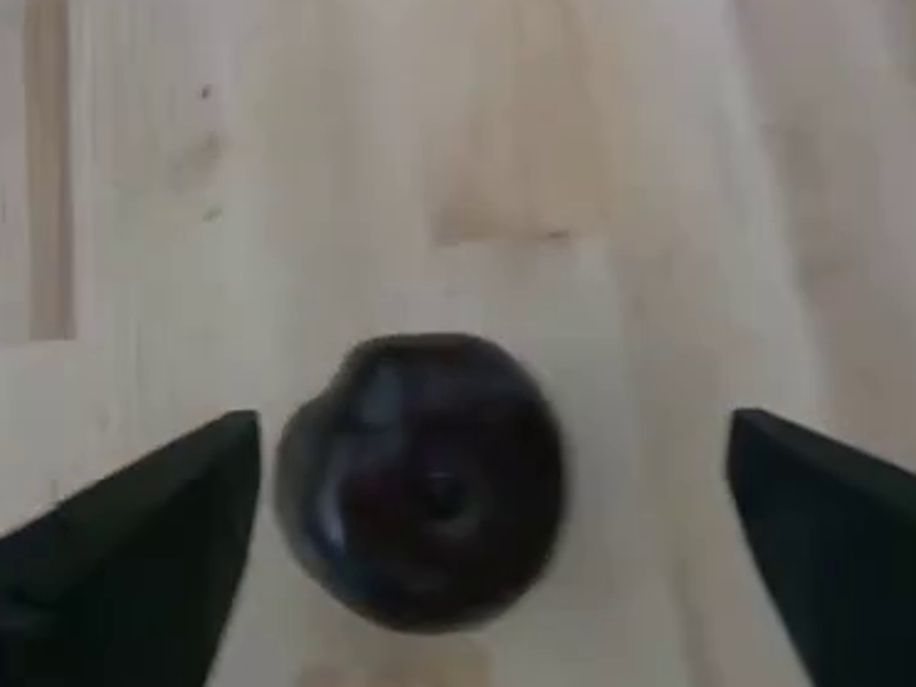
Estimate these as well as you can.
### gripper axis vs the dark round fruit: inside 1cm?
nope

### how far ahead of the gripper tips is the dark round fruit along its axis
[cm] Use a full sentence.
In the gripper's forward direction, the gap from the tips to the dark round fruit measures 2.1cm.

